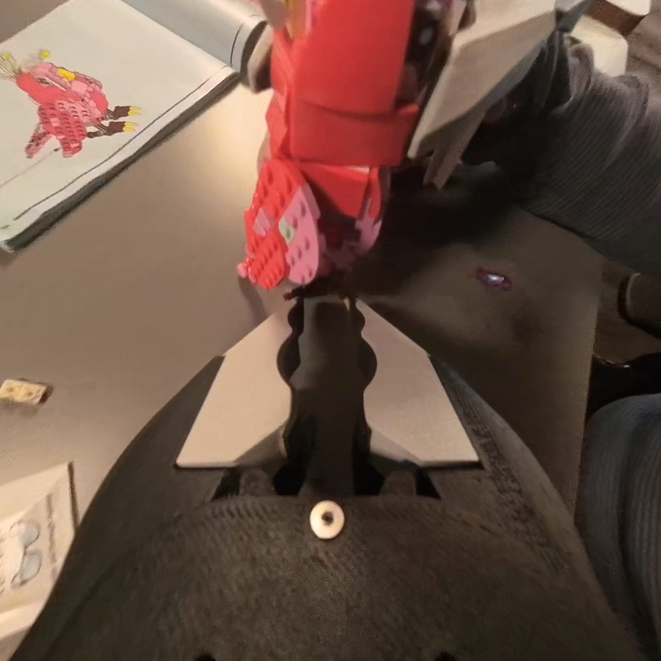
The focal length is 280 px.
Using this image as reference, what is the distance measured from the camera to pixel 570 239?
21.9 cm

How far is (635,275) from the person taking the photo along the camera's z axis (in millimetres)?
333

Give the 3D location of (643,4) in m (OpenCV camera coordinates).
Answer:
(0.384, -0.401, 0.340)

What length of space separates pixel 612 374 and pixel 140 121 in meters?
0.511

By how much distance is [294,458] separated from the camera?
0.142 meters

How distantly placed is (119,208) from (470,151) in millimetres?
227

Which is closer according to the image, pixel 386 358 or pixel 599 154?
pixel 386 358

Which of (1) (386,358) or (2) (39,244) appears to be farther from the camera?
(2) (39,244)

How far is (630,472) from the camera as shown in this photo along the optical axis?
0.213 m

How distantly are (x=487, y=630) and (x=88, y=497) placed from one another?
0.160 metres

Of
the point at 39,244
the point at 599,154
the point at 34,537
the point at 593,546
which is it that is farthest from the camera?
the point at 593,546

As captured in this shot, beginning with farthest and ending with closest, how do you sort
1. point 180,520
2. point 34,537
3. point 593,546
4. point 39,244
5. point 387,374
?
1. point 593,546
2. point 39,244
3. point 34,537
4. point 387,374
5. point 180,520

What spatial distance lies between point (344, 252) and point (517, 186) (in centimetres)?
18.7

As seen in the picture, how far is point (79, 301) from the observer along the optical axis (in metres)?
0.149

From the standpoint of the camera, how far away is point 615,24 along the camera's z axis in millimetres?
338

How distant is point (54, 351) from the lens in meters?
0.140

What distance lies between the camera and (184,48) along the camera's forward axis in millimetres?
211

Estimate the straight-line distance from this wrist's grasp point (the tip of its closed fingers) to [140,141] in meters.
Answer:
0.167

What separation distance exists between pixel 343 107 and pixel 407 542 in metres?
0.094

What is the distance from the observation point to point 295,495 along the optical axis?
137 mm

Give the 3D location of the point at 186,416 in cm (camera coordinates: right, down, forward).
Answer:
(-3.8, 2.3, 7.3)

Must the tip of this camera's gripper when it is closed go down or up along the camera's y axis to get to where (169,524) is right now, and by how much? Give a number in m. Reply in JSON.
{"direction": "down", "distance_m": 0.052}

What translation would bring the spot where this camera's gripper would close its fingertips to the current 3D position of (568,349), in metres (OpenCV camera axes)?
(0.161, 0.028, 0.035)

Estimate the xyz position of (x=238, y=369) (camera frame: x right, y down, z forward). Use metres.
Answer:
(-0.030, 0.013, 0.089)

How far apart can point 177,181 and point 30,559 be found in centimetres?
20.4

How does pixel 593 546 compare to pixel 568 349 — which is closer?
pixel 568 349

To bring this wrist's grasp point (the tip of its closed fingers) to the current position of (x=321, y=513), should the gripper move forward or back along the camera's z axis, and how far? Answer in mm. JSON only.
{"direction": "back", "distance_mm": 101}
